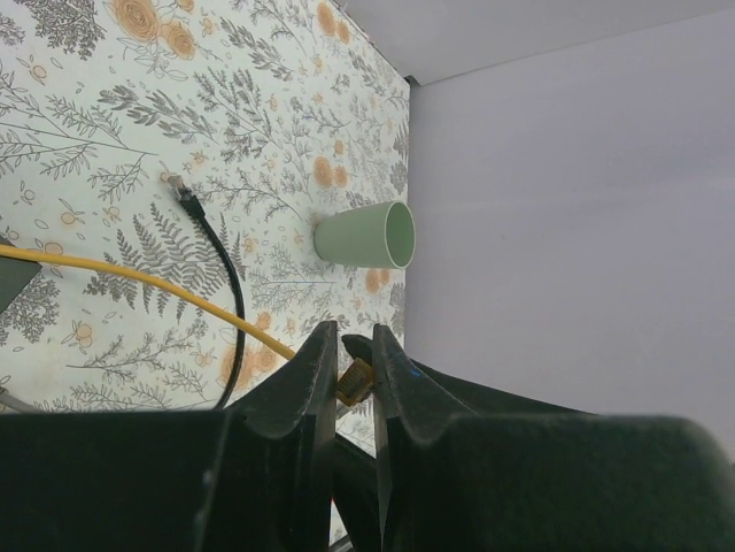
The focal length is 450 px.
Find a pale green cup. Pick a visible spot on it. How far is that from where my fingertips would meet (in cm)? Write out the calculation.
Where the fingertips would meet: at (354, 334), depth ≈ 14.9 cm
Pale green cup: at (373, 236), depth ≈ 49.1 cm
Ahead = object depth − fingertip depth = 49.1 − 14.9 = 34.2 cm
Right of the fingertips ≈ 1.8 cm
Down from the fingertips ≈ -6.5 cm
Straight-line distance = √(ahead² + right² + down²) = √(34.2² + 1.8² + (-6.5)²) = 34.9 cm
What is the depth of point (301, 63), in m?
0.53
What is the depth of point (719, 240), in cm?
59.6
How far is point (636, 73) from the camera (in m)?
0.66
